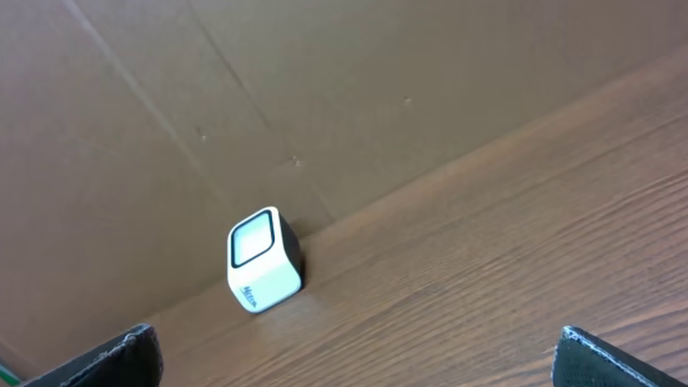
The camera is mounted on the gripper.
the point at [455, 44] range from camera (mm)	550
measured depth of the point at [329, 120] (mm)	609
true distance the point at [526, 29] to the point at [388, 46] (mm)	184
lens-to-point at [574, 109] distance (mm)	546
